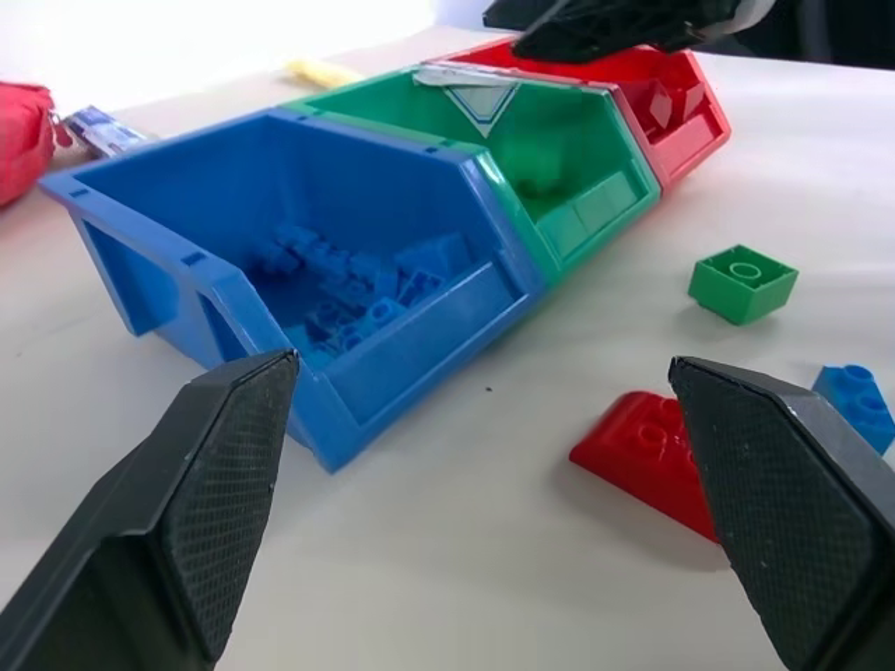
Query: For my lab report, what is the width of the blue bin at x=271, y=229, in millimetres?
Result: about 156 mm
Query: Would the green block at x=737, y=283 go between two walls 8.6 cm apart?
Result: yes
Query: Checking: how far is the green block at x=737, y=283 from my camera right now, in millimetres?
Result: about 244 mm
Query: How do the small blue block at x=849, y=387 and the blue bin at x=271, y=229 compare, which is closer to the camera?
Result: the small blue block
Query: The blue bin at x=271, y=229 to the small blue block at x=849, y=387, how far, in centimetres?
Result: about 26.2 cm
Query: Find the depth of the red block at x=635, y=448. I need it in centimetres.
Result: about 17.8 cm
